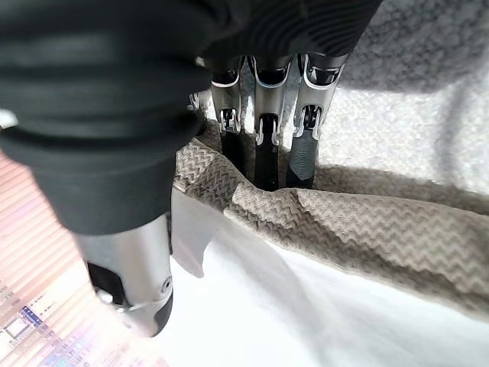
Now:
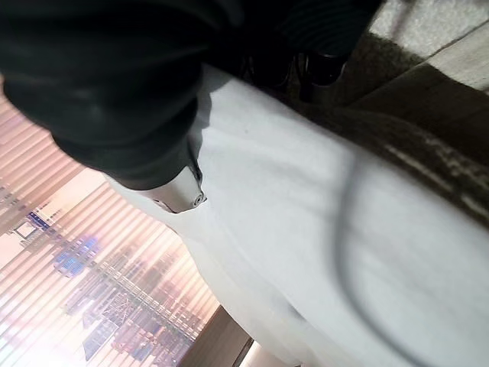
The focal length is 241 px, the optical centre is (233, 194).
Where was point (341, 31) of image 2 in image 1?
on the gripper
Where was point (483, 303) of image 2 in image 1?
out of view
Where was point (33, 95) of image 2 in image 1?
on the gripper
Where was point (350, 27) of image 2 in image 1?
on the gripper
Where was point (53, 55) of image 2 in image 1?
on the gripper
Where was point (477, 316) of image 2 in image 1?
out of view
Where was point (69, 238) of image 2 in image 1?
[62, 335]
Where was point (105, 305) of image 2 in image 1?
out of view
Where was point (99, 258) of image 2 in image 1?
[94, 358]
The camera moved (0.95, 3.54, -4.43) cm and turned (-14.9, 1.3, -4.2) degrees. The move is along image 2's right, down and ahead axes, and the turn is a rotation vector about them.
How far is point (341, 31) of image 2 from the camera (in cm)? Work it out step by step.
In image 1: it moves with the camera, so can't triangulate
Depth by eye ≈ 5.3 cm
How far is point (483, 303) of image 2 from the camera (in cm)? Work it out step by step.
In image 1: out of view, so can't triangulate
Depth by eye ≈ 8.0 cm
